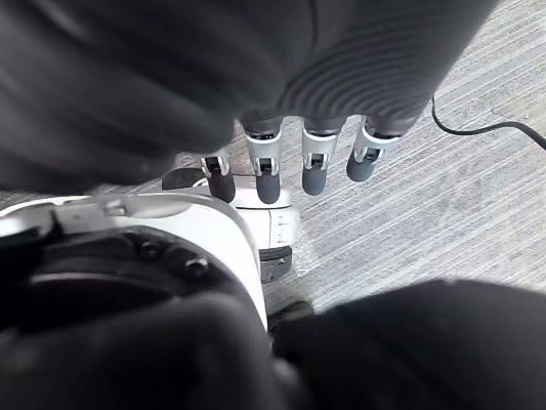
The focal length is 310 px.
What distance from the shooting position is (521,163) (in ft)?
2.303

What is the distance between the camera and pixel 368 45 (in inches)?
2.41

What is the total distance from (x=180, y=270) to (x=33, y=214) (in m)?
0.045

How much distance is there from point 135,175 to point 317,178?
128mm

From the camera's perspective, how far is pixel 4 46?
0.042 metres

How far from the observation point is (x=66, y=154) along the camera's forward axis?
0.056 metres

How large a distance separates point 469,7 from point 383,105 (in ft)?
0.100

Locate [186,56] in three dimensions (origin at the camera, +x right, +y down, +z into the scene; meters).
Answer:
(-0.014, -0.025, 0.053)

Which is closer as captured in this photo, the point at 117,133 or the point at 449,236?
the point at 117,133

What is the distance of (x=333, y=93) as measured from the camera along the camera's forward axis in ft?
0.262

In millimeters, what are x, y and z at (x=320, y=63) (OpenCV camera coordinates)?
(10, -30, 67)

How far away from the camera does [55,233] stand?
0.087 metres

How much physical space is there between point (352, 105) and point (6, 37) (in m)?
0.073

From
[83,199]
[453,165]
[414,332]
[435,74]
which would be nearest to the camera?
[414,332]

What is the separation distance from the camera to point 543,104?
68.2 cm

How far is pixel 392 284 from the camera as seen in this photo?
728 mm

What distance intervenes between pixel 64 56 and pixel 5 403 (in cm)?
4.7

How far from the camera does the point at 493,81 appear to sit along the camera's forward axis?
66.6 cm

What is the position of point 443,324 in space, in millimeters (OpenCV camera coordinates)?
(32, 22, 57)

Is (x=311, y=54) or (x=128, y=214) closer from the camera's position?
(x=311, y=54)

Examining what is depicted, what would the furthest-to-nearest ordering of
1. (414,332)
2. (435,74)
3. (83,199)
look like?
(83,199) → (435,74) → (414,332)

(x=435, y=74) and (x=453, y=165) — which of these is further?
(x=453, y=165)
